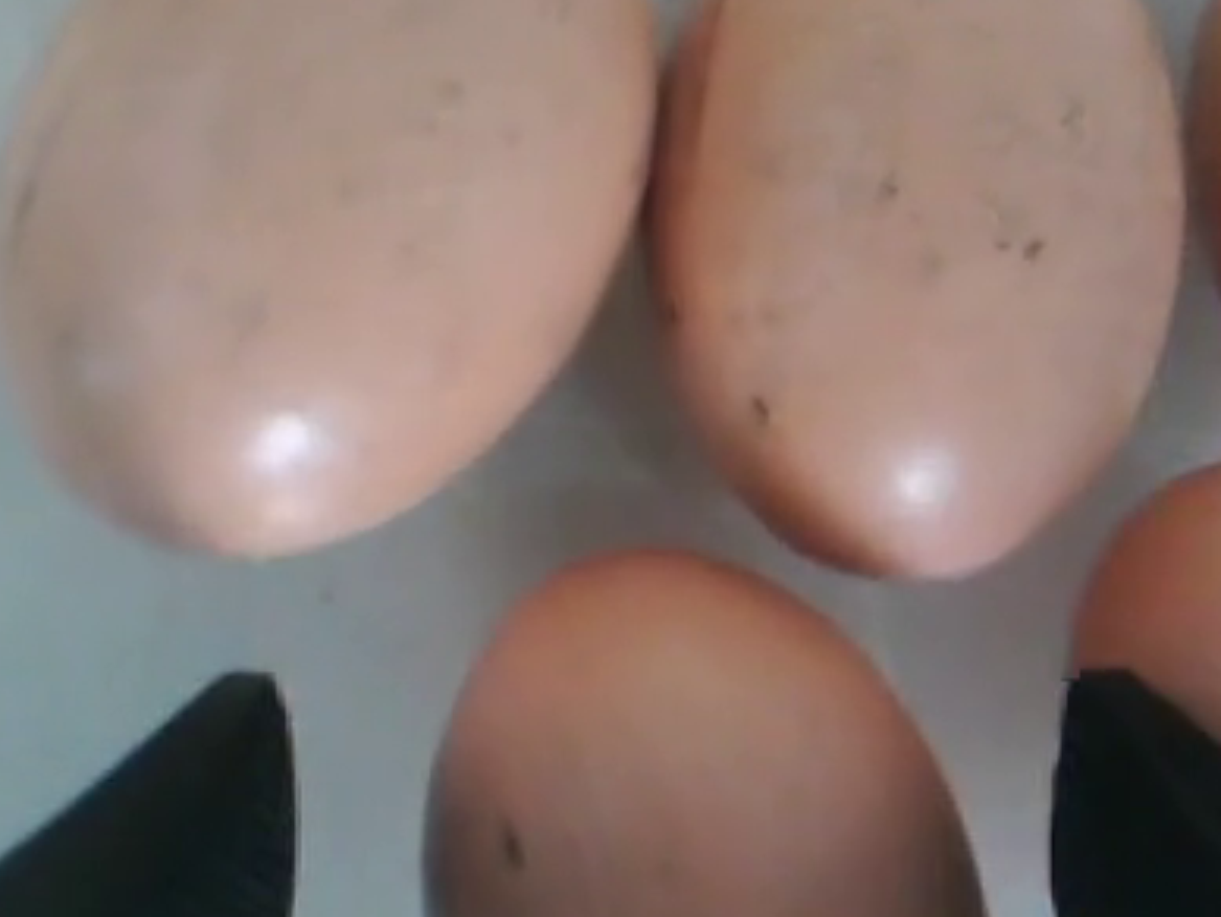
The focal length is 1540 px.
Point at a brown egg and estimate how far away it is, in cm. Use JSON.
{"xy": [707, 899], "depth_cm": 10.2}
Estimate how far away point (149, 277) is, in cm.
9.4
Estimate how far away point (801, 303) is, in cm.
10.5
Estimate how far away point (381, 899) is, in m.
0.14
